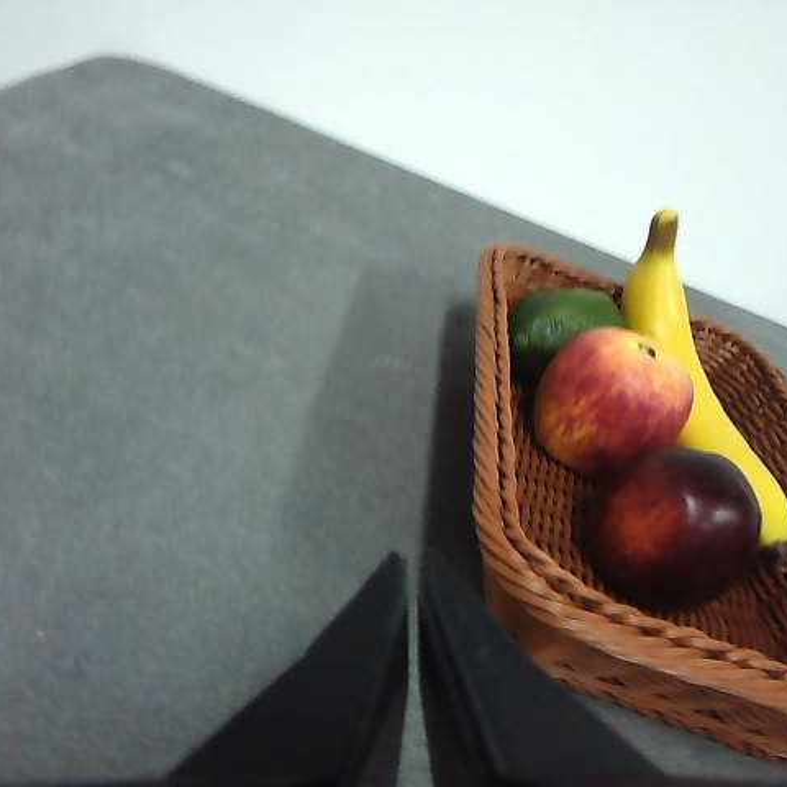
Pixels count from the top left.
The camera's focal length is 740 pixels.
1. Tell me the distance from the viewpoint to the woven wicker basket. Report lengths in millimetres. Reply in plain English.
The camera is 220 mm from the woven wicker basket.
2. Width across the plum, please. Report lengths in millimetres. Reply in plain English.
My estimate is 66 mm.
3. Report the depth value at the plum. Report lengths in millimetres. Reply in plain English.
280 mm.
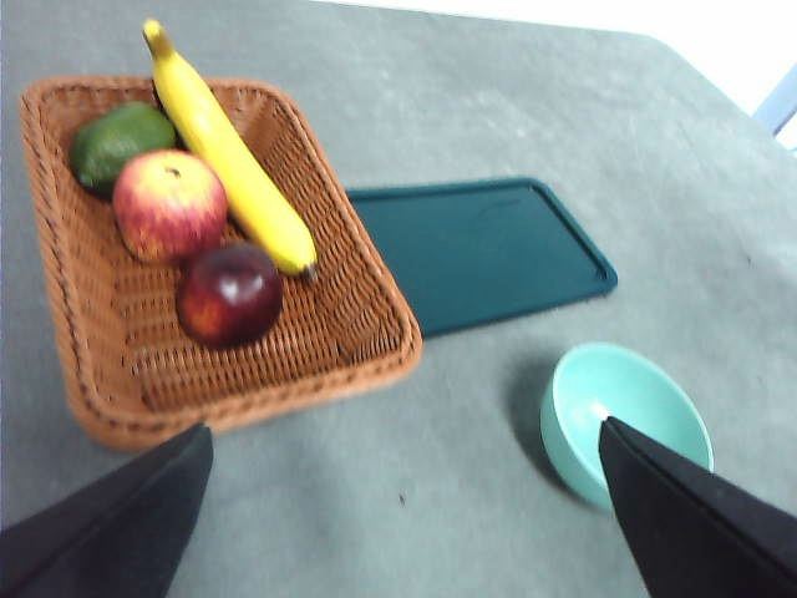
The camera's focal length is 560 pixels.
4. Tell me the distance from the viewpoint to the long yellow banana. Report lengths in millimetres. Reply in plain English.
The camera is 413 mm from the long yellow banana.
5. Width across the glossy dark maroon round plum, please. Report lengths in millimetres. Reply in plain English.
My estimate is 62 mm.
6. Report the depth value at the dark green avocado-like fruit. Report lengths in millimetres. Reply in plain English.
383 mm.
